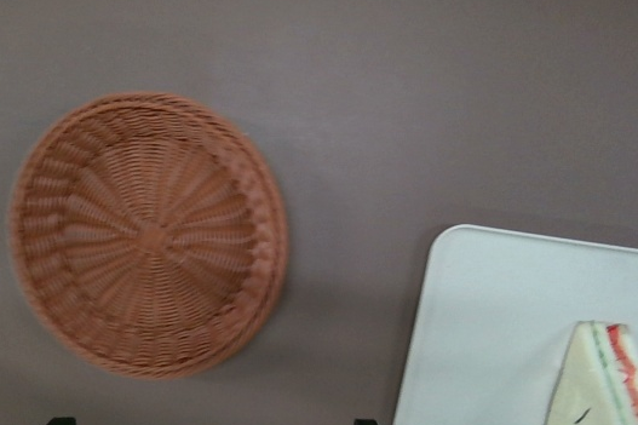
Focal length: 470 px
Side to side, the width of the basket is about 28.9 centimeters.
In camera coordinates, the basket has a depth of 51.7 centimeters.
